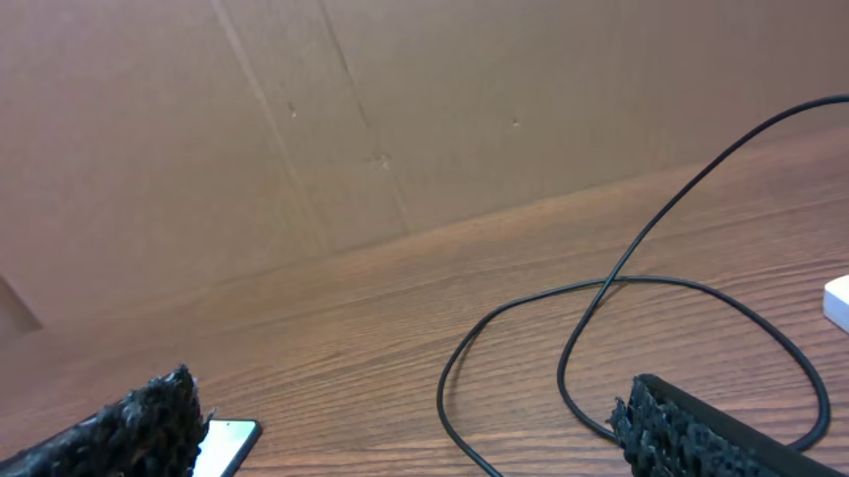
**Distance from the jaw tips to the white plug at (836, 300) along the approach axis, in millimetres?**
164

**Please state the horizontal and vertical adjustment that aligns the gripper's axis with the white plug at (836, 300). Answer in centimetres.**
26.7 right, 8.0 down

